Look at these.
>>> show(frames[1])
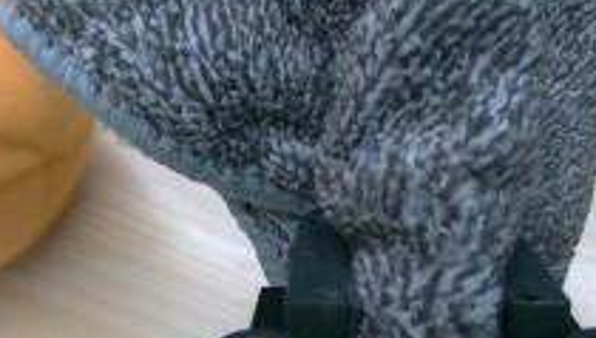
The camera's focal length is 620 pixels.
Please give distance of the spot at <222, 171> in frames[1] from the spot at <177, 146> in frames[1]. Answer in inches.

about 0.3 inches

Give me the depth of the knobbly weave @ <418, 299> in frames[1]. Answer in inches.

about 2.8 inches

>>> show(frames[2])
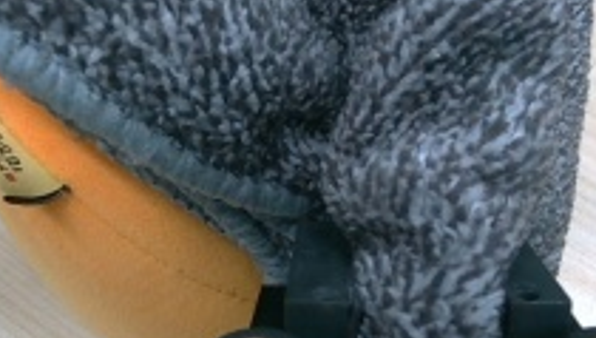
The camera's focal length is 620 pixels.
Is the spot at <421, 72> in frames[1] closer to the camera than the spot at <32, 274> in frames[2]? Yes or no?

yes

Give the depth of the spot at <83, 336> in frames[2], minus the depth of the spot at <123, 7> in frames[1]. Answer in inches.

3.8 inches

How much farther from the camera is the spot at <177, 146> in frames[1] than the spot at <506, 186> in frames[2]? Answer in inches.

0.8 inches

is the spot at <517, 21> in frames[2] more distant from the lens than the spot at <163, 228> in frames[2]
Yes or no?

no

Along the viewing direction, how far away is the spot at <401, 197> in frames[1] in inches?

about 3.0 inches

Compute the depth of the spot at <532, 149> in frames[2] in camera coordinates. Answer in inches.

about 2.8 inches

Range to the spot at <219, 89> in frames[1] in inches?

about 3.5 inches

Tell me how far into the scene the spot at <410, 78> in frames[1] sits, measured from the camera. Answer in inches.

about 3.0 inches

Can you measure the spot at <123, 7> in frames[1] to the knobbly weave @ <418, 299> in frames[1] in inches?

about 2.2 inches

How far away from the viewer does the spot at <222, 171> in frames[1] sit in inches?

about 3.7 inches

